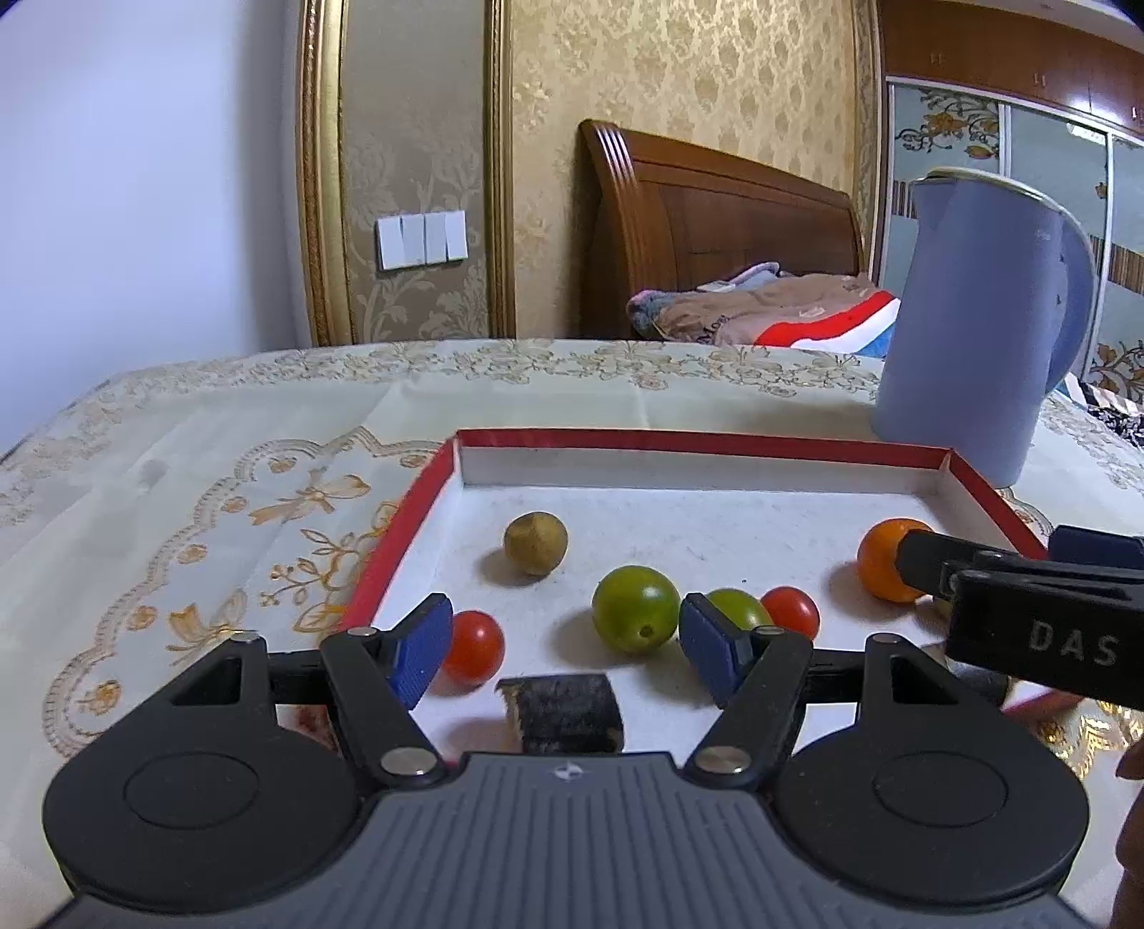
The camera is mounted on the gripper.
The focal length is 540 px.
From the camera's view, which side of the dark block at <560, 710> faces away from the blue kettle, left or right, so a sideways reach there won't hit the blue kettle?
Left.
Is the blue kettle's center x pixel coordinate greater than the green fruit at <634, 608>'s?
Yes.
If a depth map placed the blue kettle at the distance where the dark block at <560, 710> really is, would the mapped distance for the blue kettle be too low or too high?
Too low.
If your eyes travel down the frame, which of the green fruit at <634, 608> or the blue kettle is the final one they meet?
The green fruit.
Suppose a laser rangefinder on the camera measures both. Which reflection returns later, the blue kettle or the green fruit at <634, 608>?
The blue kettle.
